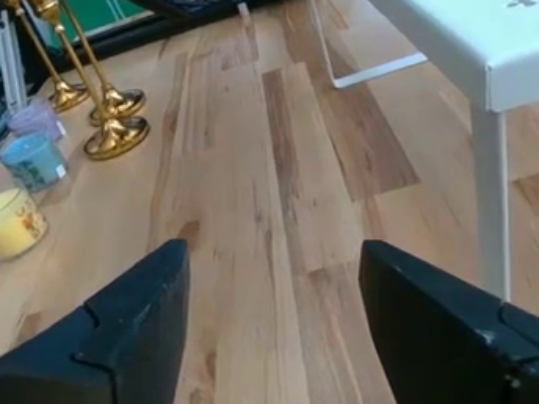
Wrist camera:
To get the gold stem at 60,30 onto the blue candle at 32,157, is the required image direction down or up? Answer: down
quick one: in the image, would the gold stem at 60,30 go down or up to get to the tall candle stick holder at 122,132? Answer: down
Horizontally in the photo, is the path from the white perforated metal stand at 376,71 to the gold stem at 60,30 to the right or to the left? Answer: left
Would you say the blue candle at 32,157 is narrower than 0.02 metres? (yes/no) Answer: no
